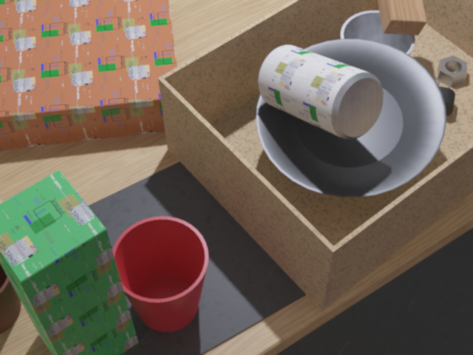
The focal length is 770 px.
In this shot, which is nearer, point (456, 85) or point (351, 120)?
point (351, 120)

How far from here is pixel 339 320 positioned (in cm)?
175.9

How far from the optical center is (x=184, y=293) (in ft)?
2.191

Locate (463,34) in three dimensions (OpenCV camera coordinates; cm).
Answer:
(27.9, -17.6, 94.1)

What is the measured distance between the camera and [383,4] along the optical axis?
2.799 ft

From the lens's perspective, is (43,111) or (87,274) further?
(43,111)

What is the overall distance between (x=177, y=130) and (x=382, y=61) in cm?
23.5

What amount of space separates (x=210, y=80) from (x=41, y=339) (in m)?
0.321

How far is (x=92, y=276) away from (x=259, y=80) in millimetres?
292

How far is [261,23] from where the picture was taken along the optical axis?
32.55 inches

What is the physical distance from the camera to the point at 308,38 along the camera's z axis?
2.987 feet

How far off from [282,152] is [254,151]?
84mm

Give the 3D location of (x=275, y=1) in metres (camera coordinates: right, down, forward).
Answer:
(0.051, -0.233, 1.015)

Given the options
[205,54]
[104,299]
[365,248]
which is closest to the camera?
[104,299]

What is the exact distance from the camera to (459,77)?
91.3 centimetres

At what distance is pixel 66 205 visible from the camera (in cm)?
57.7

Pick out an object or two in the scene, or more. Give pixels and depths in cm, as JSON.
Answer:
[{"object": "box", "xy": [64, 270], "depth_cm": 56.7}, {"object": "nut", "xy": [454, 66], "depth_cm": 93.4}]

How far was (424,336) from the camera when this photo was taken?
5.695ft
